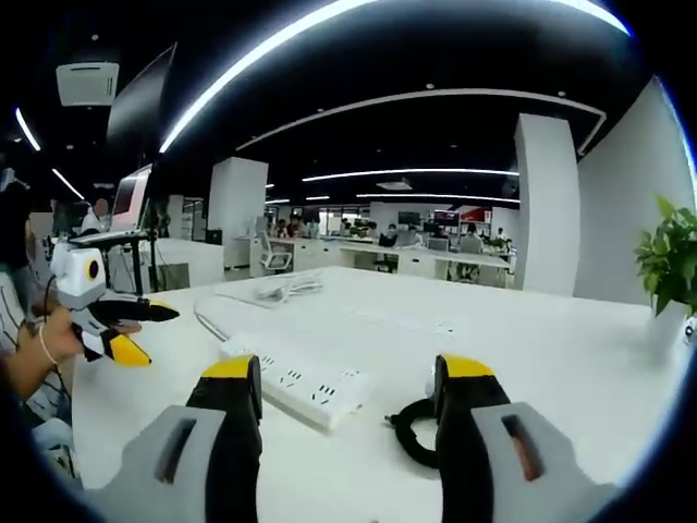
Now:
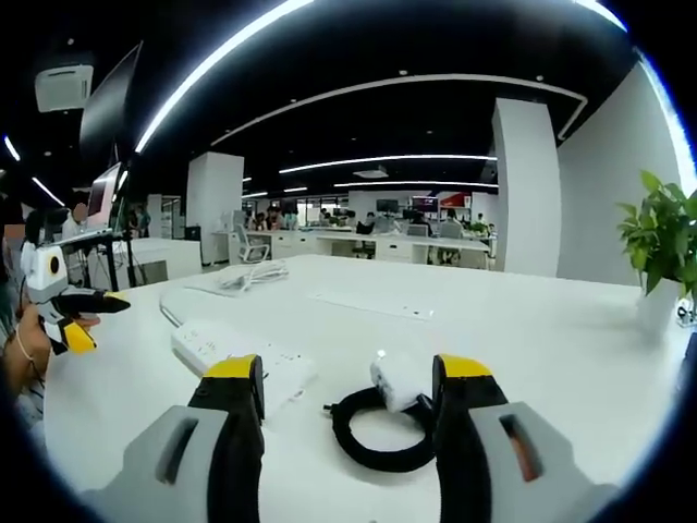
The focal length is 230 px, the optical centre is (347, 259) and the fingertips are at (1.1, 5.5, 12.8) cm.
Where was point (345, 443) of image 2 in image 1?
[411, 448]
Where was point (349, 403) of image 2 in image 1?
[407, 413]
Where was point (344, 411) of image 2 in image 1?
[404, 420]
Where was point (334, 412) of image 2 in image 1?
[396, 422]
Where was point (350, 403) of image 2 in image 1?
[408, 413]
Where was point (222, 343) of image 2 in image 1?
[280, 359]
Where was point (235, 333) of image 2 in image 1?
[284, 348]
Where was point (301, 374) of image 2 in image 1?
[360, 389]
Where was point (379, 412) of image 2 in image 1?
[432, 420]
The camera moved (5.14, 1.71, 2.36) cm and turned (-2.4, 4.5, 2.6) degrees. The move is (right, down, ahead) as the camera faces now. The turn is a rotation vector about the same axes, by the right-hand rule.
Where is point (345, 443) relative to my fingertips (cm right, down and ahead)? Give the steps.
Same point in image 1: (411, 448)
Lens distortion: too large to triangulate
Estimated depth ≈ 13.0 cm
Right of the camera ≈ -0.2 cm
Down from the camera ≈ 13.8 cm
From the fingertips = (right, down, depth) - fingertips = (-0.2, 13.8, 13.0) - (1.1, 5.5, 12.8) = (-1.3, 8.3, 0.2) cm
Between the fingers? no
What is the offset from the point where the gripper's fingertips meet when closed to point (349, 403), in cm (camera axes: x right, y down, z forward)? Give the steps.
Same point in image 1: (407, 413)
Lens distortion: too large to triangulate
Estimated depth ≈ 17.7 cm
Right of the camera ≈ 0.1 cm
Down from the camera ≈ 13.0 cm
From the fingertips = (right, down, depth) - fingertips = (0.1, 13.0, 17.7) - (1.1, 5.5, 12.8) = (-1.0, 7.5, 4.9) cm
Between the fingers? no
